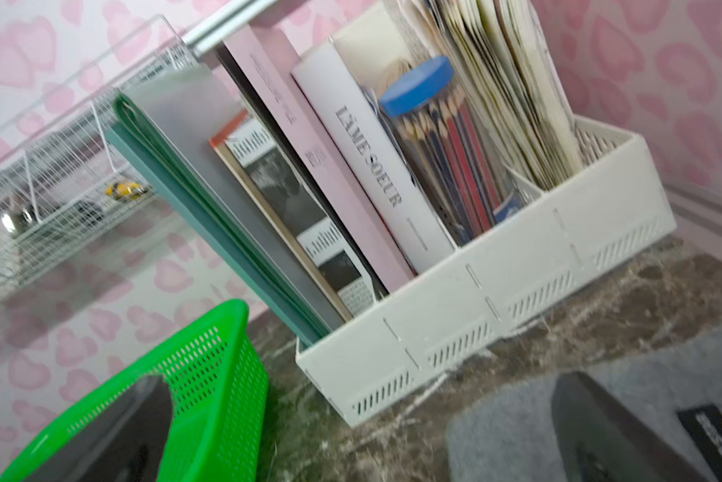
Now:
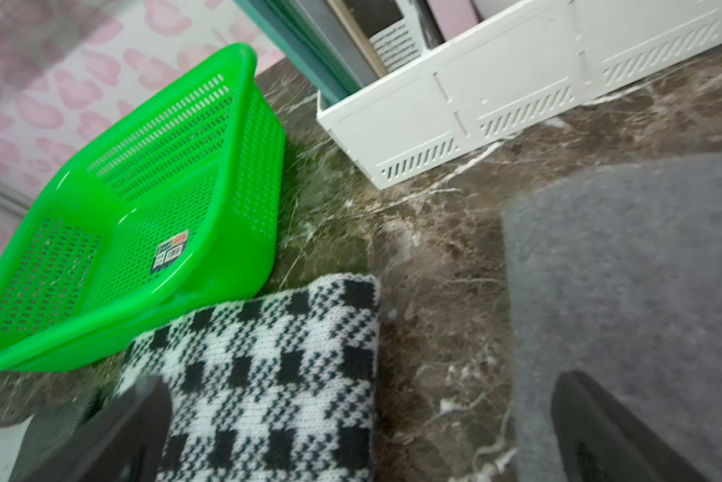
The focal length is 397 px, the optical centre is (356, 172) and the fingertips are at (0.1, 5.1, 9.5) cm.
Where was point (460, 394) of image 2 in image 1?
out of view
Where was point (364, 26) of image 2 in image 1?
[333, 284]
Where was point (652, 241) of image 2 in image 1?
[542, 444]
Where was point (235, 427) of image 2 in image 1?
out of view
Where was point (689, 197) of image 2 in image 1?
[561, 405]
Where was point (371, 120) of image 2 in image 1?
[340, 359]
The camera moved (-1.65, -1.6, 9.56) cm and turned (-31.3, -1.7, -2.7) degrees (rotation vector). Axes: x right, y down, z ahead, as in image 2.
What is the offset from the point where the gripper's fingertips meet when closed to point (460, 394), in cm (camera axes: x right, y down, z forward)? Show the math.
Match in image 1: out of view, so can't triangulate
Depth ≈ 21.7 cm
Right of the camera ≈ 5.7 cm
Down from the camera ≈ 11.3 cm
Offset = (right, down, depth) − fingertips = (5.7, 11.3, 21.7) − (0.1, 5.1, 9.5) = (5.6, 6.2, 12.2) cm
Between the fingers? no
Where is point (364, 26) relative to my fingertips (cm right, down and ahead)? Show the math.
Match in image 1: (333, 284)
Lens distortion: small, but non-square pixels can throw off triangulation
Depth ≈ 28.7 cm
Right of the camera ≈ 0.6 cm
Down from the camera ≈ -9.8 cm
Offset = (right, down, depth) − fingertips = (0.6, -9.8, 28.7) − (0.1, 5.1, 9.5) = (0.5, -14.9, 19.2) cm
Between the fingers? no
